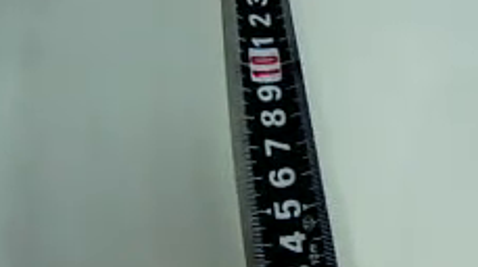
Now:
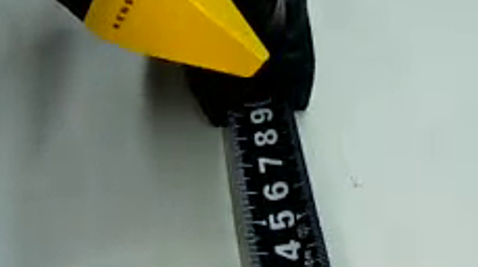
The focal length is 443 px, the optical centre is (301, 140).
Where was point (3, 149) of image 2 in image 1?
out of view
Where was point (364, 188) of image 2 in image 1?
out of view
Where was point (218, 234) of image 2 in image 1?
out of view
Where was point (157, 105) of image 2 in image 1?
out of view
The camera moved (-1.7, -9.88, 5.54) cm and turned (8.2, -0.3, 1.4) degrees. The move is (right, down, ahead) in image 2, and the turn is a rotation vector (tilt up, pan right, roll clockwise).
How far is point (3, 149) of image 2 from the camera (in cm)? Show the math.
Same point in image 1: out of view, so can't triangulate
Depth: about 16.6 cm
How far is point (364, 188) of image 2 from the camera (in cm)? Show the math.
Same point in image 1: out of view, so can't triangulate
Depth: about 15.2 cm
